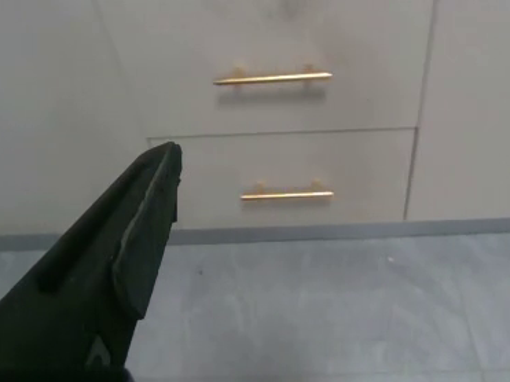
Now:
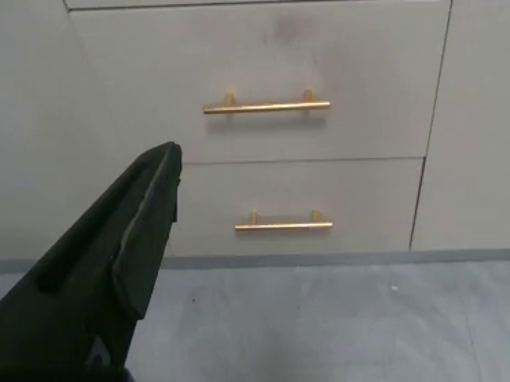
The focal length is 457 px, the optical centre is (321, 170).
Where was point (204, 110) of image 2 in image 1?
[214, 82]
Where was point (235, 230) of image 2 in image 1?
[241, 200]
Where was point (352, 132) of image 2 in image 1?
[350, 104]
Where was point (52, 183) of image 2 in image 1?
[71, 156]
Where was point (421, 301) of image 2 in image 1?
[416, 271]
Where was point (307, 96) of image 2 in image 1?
[307, 69]
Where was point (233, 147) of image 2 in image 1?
[239, 120]
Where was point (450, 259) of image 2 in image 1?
[443, 232]
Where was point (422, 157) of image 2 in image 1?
[414, 127]
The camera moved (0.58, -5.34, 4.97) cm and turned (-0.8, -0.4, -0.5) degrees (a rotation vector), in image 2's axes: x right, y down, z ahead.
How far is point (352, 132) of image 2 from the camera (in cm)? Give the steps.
Match in image 1: (350, 104)
Lens distortion: small
With the camera's turn undone = (350, 104) rotated by (0.8, 0.4, 0.5) degrees = (354, 98)
Parallax in y = 98 - 132 = -34 px
Pixels from centre = 98 - 170 = -72 px
Depth = (focal length * move down - pixels from centre * move ahead) / parallax = (457 * (-5.34) - (-72) * 4.97) / (-34) = (-2440.38 - (-357.84)) / (-34) = -2082.54 / (-34) = 61.3 cm
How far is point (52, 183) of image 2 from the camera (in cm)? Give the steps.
Match in image 1: (71, 156)
Lens distortion: small
With the camera's turn undone = (71, 156) rotated by (0.8, 0.4, 0.5) degrees = (75, 148)
Parallax in y = 148 - 183 = -35 px
Pixels from centre = 148 - 170 = -22 px
Depth = (focal length * move down - pixels from centre * move ahead) / parallax = (457 * (-5.34) - (-22) * 4.97) / (-35) = (-2440.38 - (-109.34)) / (-35) = -2331.04 / (-35) = 66.6 cm
